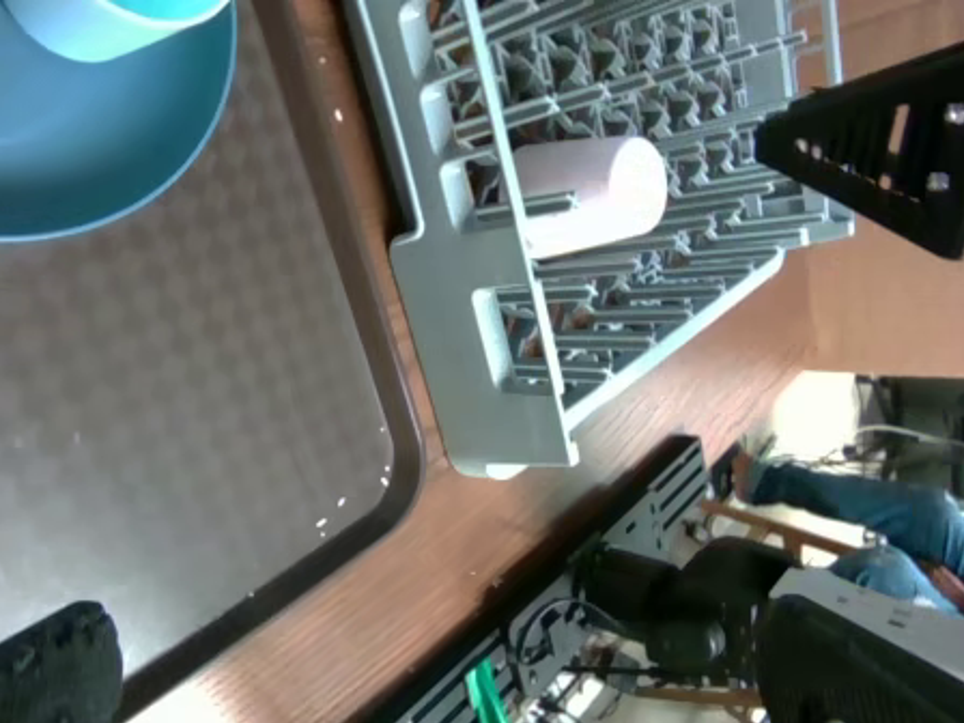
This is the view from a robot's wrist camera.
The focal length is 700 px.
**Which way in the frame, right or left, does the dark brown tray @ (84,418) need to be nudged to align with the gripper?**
right

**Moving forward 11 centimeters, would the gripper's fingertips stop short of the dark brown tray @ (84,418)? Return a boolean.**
true

